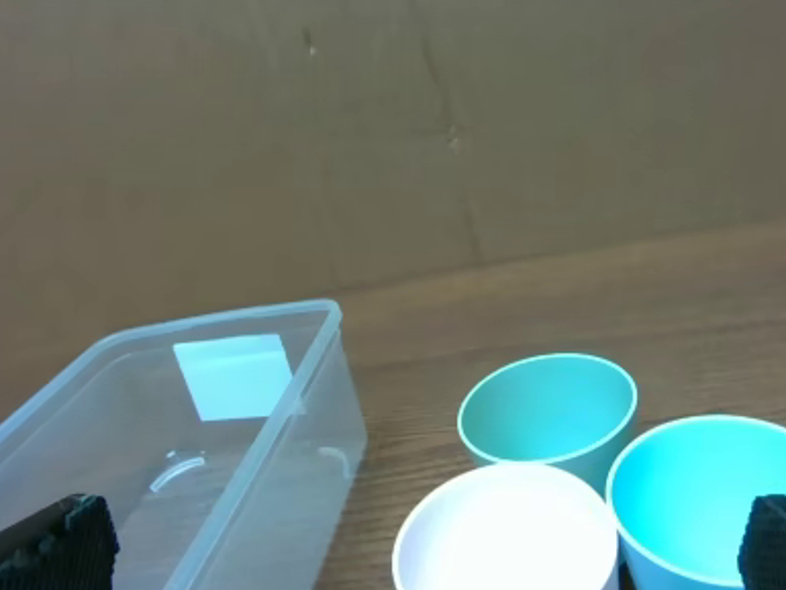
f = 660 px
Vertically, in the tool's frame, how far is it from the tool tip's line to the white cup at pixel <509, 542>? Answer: down 10.9 cm
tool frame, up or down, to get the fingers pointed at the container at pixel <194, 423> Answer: down
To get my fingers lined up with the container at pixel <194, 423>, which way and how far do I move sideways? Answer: left 16.1 cm
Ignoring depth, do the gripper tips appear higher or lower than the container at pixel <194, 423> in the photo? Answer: lower
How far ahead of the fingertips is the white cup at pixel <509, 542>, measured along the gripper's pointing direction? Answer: around 10.6 cm
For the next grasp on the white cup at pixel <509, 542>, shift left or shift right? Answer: right
